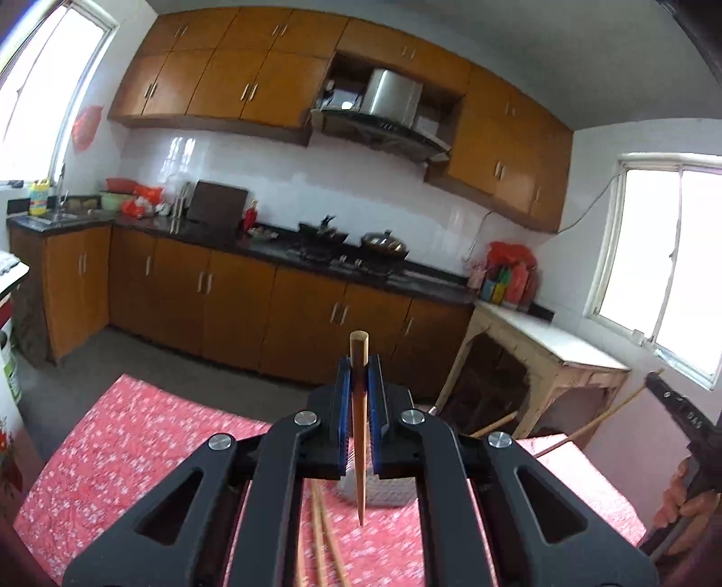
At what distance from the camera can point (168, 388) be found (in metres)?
1.156

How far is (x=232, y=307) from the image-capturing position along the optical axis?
4.614 ft

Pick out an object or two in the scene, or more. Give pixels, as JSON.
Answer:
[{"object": "wire utensil holder", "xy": [387, 492]}, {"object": "desk", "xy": [135, 447]}]

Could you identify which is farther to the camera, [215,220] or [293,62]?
[215,220]

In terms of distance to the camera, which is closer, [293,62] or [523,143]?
[293,62]

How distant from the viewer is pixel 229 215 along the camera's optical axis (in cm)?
172.3

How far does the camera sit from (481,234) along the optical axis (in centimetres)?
210.3

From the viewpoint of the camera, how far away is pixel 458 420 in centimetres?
148.2

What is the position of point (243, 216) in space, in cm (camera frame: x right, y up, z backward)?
(-81.6, 53.6, -177.5)

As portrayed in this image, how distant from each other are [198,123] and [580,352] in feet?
8.605

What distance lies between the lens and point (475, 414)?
1.296 m

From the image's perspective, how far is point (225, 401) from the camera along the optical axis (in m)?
1.268

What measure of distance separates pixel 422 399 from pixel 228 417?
1563mm

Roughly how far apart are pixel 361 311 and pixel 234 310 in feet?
2.289

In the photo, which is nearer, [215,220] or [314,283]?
[314,283]

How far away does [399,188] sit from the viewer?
1.919m

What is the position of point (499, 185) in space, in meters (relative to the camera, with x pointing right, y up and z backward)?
(0.952, 0.734, -1.633)

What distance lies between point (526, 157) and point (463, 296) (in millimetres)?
1164
